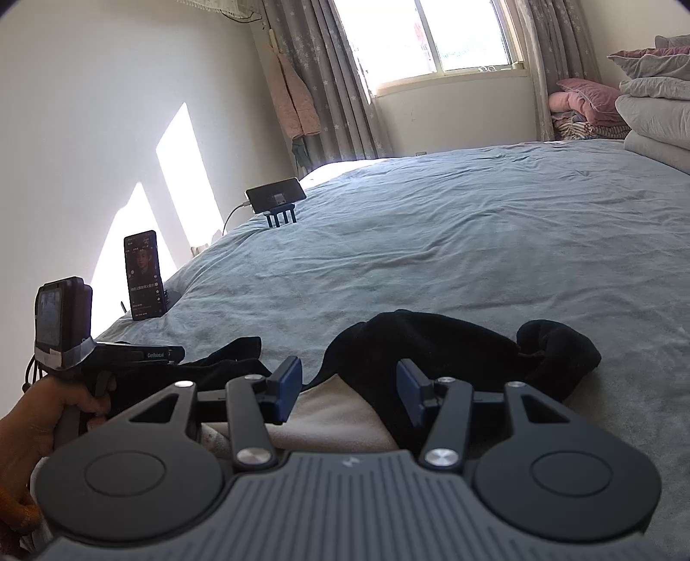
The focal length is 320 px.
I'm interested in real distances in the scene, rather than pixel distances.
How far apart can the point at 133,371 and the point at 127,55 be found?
1686 mm

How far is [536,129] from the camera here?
1.933m

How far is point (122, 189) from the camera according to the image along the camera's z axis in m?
1.093

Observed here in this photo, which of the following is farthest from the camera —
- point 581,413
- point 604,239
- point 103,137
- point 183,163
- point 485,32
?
point 485,32

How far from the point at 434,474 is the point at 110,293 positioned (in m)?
1.374

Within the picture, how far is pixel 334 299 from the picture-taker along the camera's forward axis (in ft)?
1.345

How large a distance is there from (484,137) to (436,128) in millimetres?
388

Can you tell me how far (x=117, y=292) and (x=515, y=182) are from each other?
1434 millimetres

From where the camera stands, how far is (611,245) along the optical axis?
33.6cm

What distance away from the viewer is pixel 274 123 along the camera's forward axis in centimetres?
239.8

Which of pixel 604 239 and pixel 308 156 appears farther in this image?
pixel 308 156

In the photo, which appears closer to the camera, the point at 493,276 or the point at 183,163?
the point at 493,276

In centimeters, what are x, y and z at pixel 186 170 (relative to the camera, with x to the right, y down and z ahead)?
(-86.4, -62.5, 148.5)

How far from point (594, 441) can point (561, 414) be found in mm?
14

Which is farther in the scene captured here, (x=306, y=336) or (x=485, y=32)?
(x=485, y=32)

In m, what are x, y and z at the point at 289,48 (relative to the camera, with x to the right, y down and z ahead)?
(-0.462, -1.888, 2.006)

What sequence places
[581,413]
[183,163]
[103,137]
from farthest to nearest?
[183,163]
[103,137]
[581,413]

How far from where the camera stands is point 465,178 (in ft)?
2.710

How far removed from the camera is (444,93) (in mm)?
2052

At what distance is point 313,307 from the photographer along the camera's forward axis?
41.2 centimetres

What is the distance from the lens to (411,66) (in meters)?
2.085

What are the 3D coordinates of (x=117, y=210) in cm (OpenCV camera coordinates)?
(-97.0, -32.3, 107.3)

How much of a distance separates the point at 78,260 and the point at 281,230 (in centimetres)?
85.5
